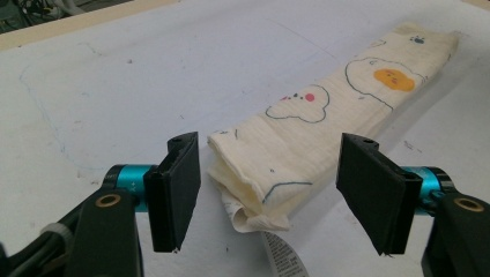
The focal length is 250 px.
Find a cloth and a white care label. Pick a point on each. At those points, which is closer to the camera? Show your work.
Cloth: pixel (276, 151), depth ≈ 17.6 cm
White care label: pixel (287, 263), depth ≈ 15.4 cm
Compare the depths: 15.4 < 17.6
Answer: white care label
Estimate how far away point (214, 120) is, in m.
0.224
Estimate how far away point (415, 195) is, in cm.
6.9
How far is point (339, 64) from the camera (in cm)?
29.2
